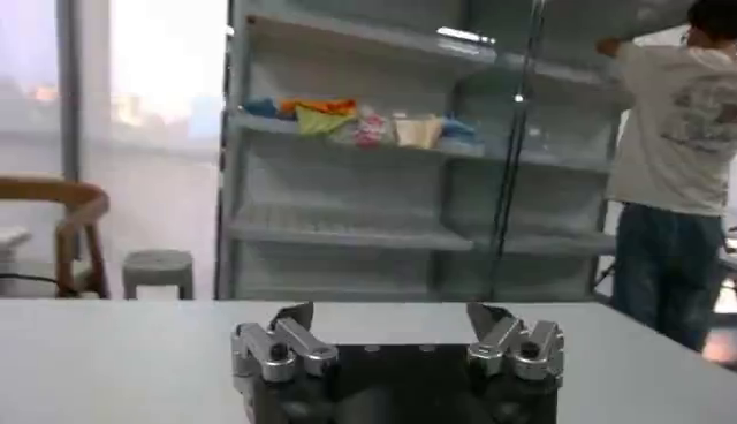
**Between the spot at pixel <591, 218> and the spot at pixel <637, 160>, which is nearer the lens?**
Between the spot at pixel <637, 160> and the spot at pixel <591, 218>, the lens is nearest to the spot at pixel <637, 160>.

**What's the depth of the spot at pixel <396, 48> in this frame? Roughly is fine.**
In camera coordinates, the spot at pixel <396, 48> has a depth of 4 feet.

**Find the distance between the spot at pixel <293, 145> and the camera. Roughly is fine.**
The camera is separated from the spot at pixel <293, 145> by 5 feet.

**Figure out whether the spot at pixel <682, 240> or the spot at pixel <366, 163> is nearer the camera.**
Between the spot at pixel <366, 163> and the spot at pixel <682, 240>, the one closer to the camera is the spot at pixel <682, 240>.

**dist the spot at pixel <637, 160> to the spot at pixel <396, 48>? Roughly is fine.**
The vector from the spot at pixel <637, 160> to the spot at pixel <396, 48> has a length of 3 feet.

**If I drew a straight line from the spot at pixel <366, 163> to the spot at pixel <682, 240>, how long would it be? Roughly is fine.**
Between the spot at pixel <366, 163> and the spot at pixel <682, 240>, the distance is 4 feet.

